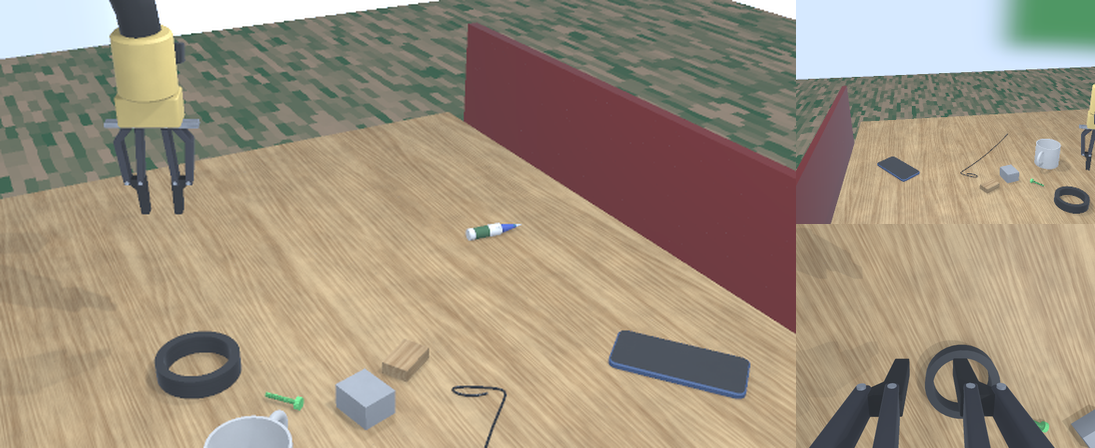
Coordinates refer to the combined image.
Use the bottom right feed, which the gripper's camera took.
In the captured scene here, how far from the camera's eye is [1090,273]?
1.056 ft

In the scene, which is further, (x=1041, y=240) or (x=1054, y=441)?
(x=1054, y=441)

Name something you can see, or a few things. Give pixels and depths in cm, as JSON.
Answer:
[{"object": "bolt", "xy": [1043, 426], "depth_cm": 36.7}]

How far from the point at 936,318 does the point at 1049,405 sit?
20.4 cm

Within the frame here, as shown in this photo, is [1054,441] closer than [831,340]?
No

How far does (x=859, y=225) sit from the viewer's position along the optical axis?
298 mm

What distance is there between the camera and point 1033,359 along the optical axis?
350mm

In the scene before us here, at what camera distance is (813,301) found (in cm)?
31.9

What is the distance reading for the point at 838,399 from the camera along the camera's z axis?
35.7cm

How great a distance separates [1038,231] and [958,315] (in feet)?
0.446

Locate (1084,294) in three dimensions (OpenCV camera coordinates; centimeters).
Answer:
(17.3, -5.2, 32.9)

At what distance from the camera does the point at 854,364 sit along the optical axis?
34.4 cm

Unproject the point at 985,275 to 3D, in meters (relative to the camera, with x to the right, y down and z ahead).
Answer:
(0.049, -0.075, 0.318)

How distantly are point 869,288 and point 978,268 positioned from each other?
0.456ft

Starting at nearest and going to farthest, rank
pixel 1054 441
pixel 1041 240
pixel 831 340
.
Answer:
pixel 1041 240 < pixel 831 340 < pixel 1054 441

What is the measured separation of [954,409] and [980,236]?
223mm

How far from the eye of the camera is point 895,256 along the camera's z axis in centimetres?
30.8

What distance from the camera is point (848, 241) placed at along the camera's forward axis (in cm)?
30.2
